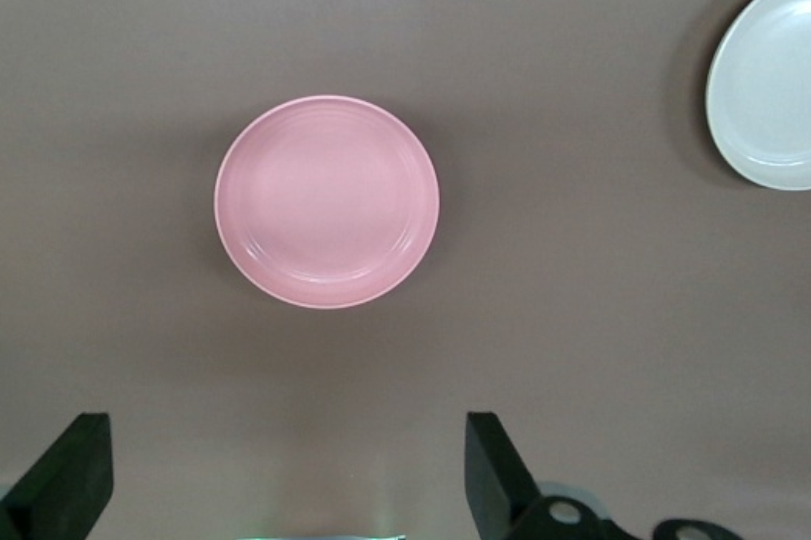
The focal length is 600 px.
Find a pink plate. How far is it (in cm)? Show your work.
Pixel: (328, 201)
Edge pixels: (214, 202), (438, 202)
Span in pixels = 438 - 214 = 224 px
Actual span ≈ 19.8 cm
Distance from the camera = focal length · actual span / span in pixels = 600 · 19.8 / 224 = 53.0 cm
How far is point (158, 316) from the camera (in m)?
0.58
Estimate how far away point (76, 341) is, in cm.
59.0
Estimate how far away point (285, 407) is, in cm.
62.0
